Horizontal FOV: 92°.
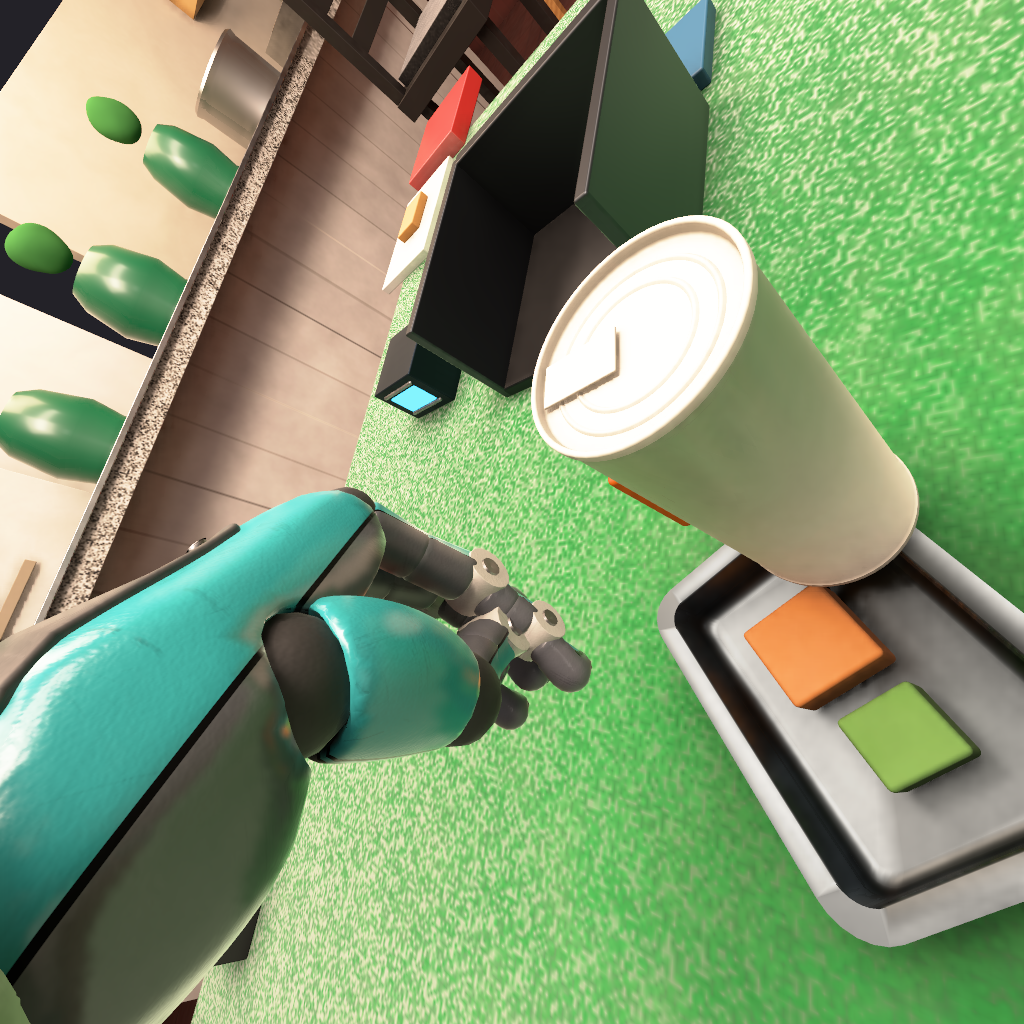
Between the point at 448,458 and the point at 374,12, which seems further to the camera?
the point at 374,12

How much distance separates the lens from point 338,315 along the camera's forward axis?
1880mm

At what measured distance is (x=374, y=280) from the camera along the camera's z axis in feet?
6.567

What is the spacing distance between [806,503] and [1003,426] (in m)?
0.120

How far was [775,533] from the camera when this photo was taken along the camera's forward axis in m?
0.143

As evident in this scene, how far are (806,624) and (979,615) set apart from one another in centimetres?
5.1

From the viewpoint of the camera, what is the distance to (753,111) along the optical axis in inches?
13.25

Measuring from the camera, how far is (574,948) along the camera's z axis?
243 mm

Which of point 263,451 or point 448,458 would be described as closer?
point 448,458

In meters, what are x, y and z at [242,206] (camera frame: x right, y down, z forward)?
(-0.807, -0.915, 1.474)

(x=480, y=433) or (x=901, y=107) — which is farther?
(x=480, y=433)

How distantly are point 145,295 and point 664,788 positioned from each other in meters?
1.878

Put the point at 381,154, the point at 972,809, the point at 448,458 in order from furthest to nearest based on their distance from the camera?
the point at 381,154 > the point at 448,458 > the point at 972,809

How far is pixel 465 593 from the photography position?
10.0 centimetres

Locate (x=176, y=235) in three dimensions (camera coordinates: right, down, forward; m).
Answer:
(-1.375, -1.133, 2.016)

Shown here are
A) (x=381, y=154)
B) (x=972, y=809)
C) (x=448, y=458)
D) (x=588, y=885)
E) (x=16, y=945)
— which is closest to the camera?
(x=16, y=945)

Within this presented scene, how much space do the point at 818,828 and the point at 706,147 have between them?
42.0 centimetres

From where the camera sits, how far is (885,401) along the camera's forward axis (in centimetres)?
21.7

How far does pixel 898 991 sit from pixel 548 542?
0.255m

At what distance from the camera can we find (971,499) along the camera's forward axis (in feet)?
0.605

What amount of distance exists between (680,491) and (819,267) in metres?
0.223

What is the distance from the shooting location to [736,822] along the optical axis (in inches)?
8.20

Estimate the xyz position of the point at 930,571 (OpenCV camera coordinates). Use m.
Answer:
(0.139, 0.020, 0.163)
